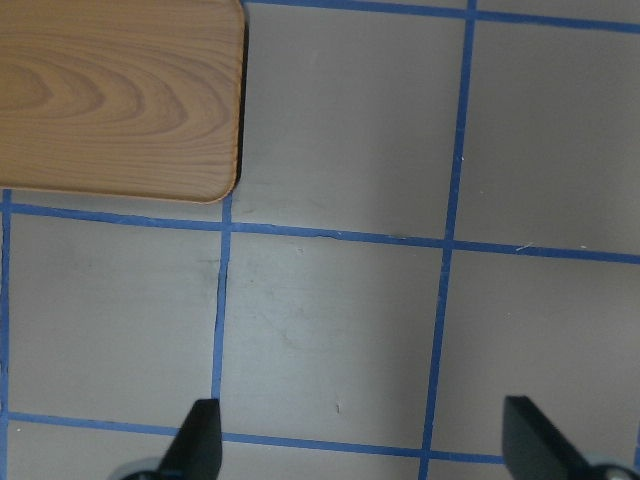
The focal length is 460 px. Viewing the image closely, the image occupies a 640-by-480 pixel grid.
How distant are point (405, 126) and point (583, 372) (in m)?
0.335

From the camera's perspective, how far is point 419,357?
0.512 m

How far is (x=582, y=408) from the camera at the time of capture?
1.689ft

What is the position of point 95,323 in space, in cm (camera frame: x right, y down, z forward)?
(-25.5, 9.4, 51.4)

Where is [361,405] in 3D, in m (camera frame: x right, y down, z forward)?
(0.042, 0.186, 0.518)

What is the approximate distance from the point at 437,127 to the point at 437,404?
30.4 cm

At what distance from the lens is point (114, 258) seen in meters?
0.507

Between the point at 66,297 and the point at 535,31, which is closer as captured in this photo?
the point at 535,31

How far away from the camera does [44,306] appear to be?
0.513 metres

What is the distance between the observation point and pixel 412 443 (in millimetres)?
521

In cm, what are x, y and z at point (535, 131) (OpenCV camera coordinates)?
(22.3, -11.4, 48.8)

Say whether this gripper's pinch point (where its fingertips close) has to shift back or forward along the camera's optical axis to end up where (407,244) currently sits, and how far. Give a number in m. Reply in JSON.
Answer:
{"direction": "forward", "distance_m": 0.341}

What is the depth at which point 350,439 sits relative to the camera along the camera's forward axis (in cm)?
52.2

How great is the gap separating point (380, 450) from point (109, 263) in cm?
36.7

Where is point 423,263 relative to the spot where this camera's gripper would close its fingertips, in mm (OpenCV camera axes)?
(96, -32, 342)

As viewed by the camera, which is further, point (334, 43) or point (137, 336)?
point (137, 336)

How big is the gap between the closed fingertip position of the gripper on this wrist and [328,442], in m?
0.400

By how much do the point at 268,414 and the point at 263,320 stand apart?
108 mm

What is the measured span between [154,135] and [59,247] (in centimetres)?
16.3

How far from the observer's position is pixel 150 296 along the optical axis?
51.0 centimetres

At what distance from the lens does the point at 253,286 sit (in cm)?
50.8

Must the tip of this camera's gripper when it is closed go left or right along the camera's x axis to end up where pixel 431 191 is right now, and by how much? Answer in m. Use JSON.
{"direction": "right", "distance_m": 0.103}

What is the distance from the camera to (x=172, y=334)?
0.514m

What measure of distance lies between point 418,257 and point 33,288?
1.399 ft
